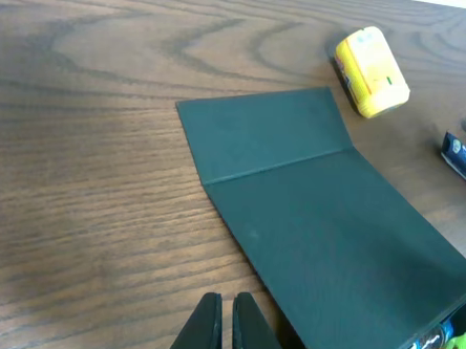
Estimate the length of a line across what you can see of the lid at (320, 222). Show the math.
Physical size ≈ 25.3 cm
Endpoints: (220, 99), (414, 338)
Size in pixels = √((414 - 220)² + (338 - 99)²) = 308 px
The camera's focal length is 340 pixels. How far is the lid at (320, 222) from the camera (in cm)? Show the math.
Depth = focal length × physical size / size in pixels = 340 × 25.3 / 308 = 27.9 cm
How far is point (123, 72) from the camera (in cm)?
28.5
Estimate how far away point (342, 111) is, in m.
0.403
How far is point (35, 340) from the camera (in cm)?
20.8
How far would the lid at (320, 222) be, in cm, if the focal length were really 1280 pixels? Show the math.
Depth = focal length × physical size / size in pixels = 1280 × 25.3 / 308 = 105.1 cm
